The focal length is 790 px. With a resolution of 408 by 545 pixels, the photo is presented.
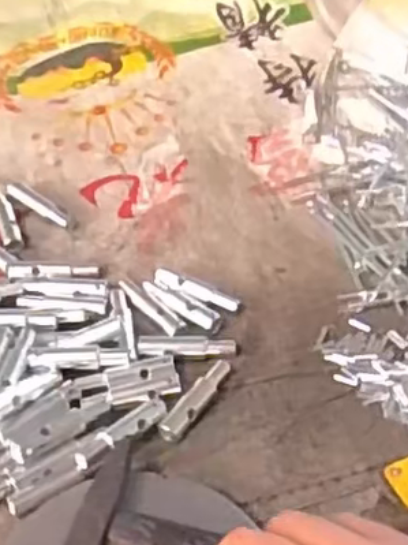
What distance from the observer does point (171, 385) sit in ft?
1.30

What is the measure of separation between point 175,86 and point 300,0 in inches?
5.42

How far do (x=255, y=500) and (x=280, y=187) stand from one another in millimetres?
217

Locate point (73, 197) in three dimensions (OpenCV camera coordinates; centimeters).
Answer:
(-8.3, -4.7, 50.5)

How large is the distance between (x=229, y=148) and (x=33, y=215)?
0.450ft

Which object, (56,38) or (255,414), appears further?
(56,38)

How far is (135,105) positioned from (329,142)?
139 millimetres

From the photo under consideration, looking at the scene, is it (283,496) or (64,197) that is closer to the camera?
(283,496)

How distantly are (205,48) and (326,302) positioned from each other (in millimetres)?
258

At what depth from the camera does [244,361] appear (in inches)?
16.36

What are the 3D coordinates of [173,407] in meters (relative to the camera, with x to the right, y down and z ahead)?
(-0.015, 0.067, 0.388)

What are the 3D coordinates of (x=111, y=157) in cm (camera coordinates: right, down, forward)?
(-6.2, -7.5, 53.1)

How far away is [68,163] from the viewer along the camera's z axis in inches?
20.79

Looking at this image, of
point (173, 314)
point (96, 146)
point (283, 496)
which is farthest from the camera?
point (96, 146)

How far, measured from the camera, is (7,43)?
2.016 ft

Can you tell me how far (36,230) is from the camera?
0.48 metres

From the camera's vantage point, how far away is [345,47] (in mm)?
599

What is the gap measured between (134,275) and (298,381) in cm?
11.6

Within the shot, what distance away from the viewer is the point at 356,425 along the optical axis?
0.39 meters

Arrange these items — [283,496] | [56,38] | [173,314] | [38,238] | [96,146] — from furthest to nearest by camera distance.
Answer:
[56,38], [96,146], [38,238], [173,314], [283,496]

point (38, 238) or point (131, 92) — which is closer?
point (38, 238)

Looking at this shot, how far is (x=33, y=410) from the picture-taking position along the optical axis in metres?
0.38

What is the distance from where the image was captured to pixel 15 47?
0.61 metres
